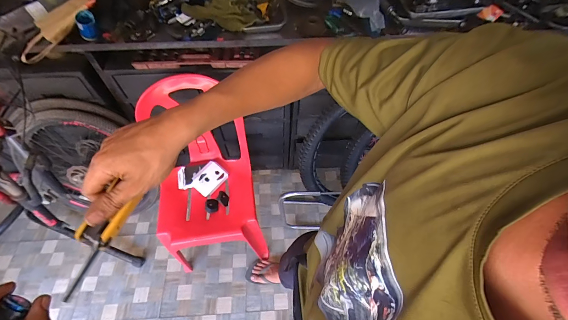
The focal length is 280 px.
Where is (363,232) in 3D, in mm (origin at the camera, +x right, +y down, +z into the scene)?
(84, 76, 293)

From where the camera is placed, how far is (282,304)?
4.310 feet

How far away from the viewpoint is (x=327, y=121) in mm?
1165

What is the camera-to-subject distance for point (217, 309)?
4.276 feet

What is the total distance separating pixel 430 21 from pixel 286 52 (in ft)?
2.92

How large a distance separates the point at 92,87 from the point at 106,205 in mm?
1072

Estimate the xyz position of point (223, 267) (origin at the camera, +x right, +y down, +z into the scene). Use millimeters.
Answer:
(-303, 542, 1404)

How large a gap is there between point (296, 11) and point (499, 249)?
1.07m

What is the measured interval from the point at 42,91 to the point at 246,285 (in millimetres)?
1227

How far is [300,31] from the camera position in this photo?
1.01 metres

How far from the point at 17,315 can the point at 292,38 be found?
985 mm

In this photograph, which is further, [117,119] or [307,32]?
[117,119]

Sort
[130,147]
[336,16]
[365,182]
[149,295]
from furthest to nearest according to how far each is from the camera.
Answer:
[149,295]
[336,16]
[365,182]
[130,147]

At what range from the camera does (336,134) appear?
4.956ft

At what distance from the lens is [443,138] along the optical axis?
22.6 cm

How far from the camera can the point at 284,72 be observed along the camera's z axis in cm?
35.7

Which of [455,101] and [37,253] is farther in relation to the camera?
[37,253]

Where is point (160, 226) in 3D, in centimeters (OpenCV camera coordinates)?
(-47.8, 25.5, 107.6)

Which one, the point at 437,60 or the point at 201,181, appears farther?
the point at 201,181

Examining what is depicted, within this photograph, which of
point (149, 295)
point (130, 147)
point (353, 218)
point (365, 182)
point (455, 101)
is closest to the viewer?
point (455, 101)

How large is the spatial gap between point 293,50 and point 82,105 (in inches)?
45.99

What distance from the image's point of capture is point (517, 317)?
0.16m

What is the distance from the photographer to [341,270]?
12.80 inches
